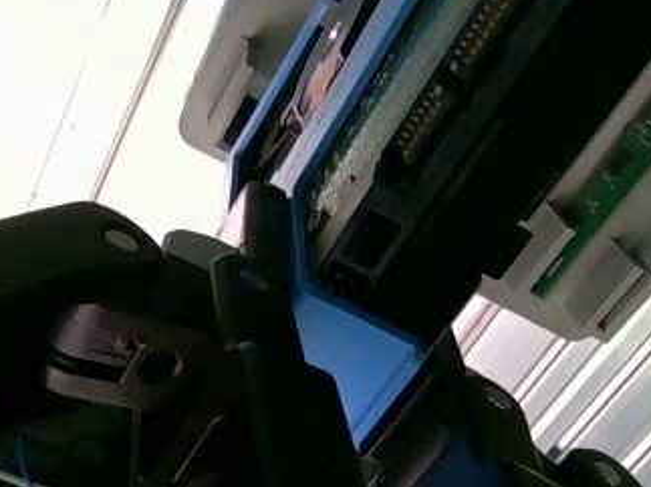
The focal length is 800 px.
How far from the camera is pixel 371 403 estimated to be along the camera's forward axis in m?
0.139

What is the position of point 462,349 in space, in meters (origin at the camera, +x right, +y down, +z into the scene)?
(0.064, 0.050, 0.374)

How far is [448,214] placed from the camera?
0.131 meters

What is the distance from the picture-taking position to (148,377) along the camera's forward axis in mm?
112

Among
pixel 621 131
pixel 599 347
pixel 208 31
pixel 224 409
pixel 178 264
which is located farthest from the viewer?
pixel 599 347

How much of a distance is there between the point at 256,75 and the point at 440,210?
7.29 inches

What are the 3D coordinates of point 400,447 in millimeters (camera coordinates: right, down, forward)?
(12, 34, 132)

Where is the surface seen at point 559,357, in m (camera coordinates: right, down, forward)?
(0.110, 0.054, 0.381)

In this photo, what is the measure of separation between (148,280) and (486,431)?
0.172 feet

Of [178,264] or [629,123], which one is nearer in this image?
[178,264]

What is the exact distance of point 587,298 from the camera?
343 mm

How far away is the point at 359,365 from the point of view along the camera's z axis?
13.6cm

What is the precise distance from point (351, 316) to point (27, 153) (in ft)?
0.759

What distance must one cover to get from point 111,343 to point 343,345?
43 millimetres

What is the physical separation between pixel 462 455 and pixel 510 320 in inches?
10.42

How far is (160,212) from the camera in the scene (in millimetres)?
335

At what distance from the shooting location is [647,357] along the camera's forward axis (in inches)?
15.12

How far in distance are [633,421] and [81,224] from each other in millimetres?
357

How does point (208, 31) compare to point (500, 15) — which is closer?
point (500, 15)

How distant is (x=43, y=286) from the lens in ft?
0.312

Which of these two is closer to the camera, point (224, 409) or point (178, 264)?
point (224, 409)

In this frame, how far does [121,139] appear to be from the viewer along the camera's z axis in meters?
0.321

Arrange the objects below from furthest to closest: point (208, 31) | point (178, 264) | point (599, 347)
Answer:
point (599, 347)
point (208, 31)
point (178, 264)
